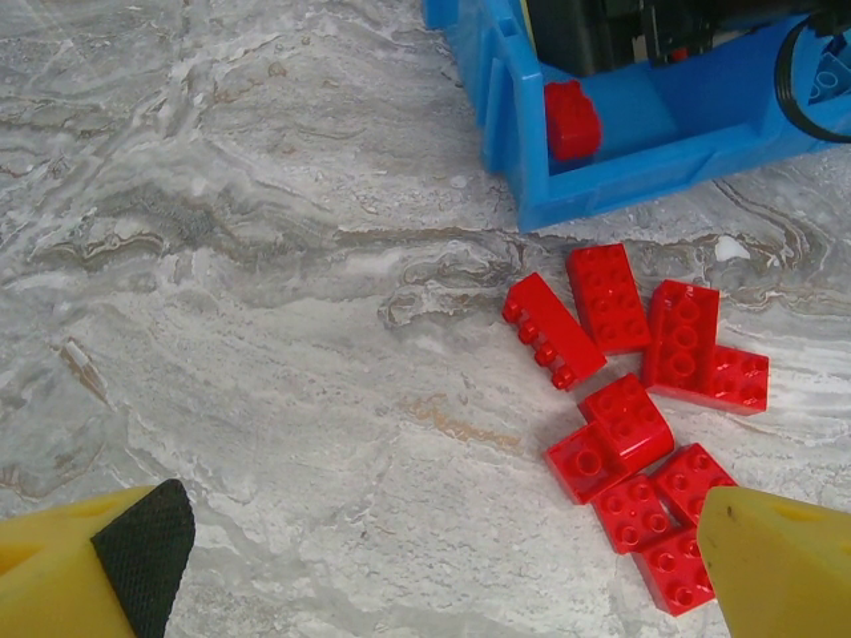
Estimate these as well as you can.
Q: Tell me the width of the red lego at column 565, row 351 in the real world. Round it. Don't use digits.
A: three centimetres
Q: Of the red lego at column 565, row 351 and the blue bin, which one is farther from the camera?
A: the blue bin
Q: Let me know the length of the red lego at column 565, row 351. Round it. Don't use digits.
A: six centimetres
